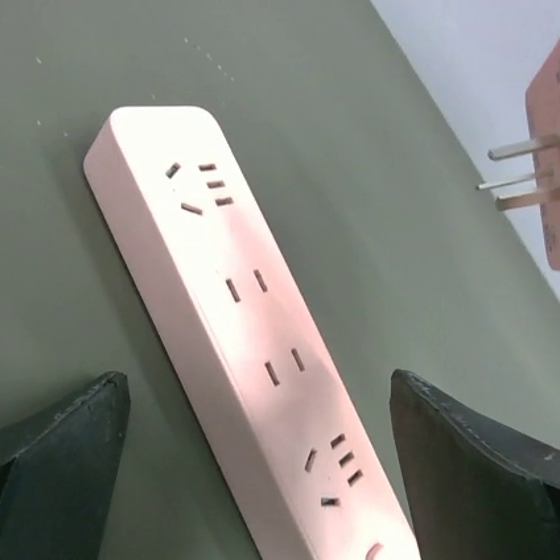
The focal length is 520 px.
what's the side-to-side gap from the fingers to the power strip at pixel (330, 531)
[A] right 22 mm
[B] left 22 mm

A

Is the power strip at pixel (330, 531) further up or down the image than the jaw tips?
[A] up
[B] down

B

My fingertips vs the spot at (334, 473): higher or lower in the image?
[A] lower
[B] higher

B

